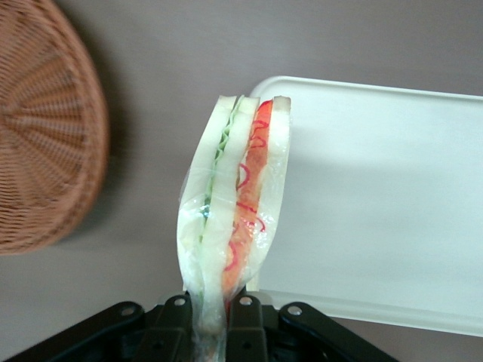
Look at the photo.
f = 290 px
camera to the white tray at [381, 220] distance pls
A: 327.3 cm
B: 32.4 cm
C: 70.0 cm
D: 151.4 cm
B
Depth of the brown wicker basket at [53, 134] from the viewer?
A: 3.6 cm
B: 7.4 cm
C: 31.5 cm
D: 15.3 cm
C
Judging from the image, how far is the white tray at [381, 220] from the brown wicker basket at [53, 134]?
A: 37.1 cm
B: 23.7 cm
A
